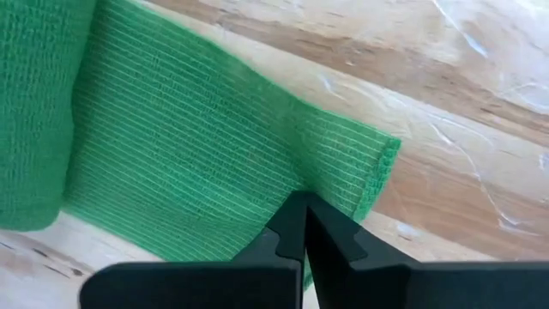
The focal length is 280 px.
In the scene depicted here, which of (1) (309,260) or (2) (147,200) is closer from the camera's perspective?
(1) (309,260)

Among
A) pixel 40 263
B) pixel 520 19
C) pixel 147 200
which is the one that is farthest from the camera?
pixel 40 263

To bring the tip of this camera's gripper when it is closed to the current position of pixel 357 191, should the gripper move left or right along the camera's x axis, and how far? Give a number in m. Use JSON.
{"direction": "right", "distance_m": 0.019}

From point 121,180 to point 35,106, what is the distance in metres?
0.040

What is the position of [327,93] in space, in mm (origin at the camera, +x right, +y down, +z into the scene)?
(17, -22, 98)

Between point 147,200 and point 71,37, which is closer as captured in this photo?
point 71,37

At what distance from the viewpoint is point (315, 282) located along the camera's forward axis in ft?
0.285

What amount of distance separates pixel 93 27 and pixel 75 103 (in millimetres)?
32

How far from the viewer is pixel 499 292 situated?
3.6 cm

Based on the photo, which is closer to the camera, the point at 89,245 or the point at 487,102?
the point at 487,102

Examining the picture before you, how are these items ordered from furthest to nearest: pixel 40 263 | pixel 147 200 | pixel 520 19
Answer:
pixel 40 263
pixel 147 200
pixel 520 19

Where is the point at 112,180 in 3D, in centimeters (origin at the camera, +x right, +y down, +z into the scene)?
(-7.3, 1.1, 12.1)

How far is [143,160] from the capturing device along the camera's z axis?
117 mm

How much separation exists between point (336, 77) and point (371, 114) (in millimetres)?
18

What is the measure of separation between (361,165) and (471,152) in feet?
0.123

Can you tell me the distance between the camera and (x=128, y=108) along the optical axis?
0.112m

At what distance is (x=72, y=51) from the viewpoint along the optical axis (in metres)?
0.099

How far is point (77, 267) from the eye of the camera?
5.55 inches

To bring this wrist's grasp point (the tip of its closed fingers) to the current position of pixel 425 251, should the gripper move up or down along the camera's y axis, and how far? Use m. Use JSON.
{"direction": "down", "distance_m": 0.019}

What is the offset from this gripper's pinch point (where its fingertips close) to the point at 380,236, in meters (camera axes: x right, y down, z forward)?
(0.030, 0.014, 0.002)

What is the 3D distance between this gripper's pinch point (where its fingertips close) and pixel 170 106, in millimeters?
66

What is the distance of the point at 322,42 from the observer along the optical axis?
94 millimetres

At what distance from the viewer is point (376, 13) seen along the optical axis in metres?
0.089

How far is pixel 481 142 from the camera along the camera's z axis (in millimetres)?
95

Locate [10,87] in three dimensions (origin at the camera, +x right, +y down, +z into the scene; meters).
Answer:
(-0.091, -0.023, 0.093)

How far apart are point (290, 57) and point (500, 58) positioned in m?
0.067

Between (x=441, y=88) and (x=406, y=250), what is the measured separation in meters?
0.063
